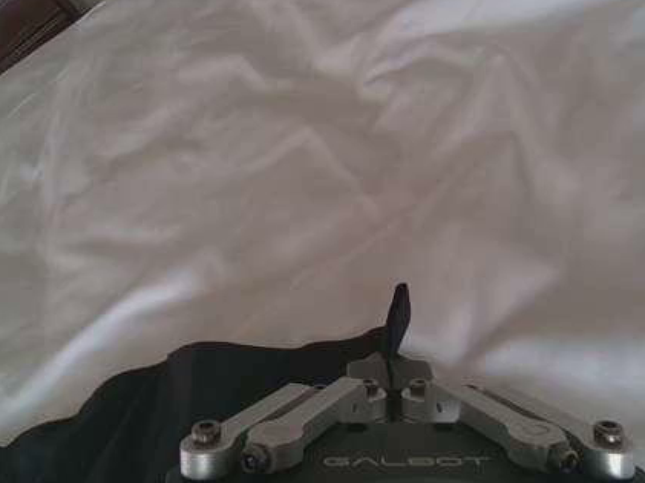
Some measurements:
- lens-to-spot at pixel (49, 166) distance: 26.8 inches
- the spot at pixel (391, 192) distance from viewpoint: 13.5 inches
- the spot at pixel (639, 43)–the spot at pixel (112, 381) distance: 13.6 inches
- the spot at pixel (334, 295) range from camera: 11.9 inches
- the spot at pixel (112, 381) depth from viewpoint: 14.4 inches
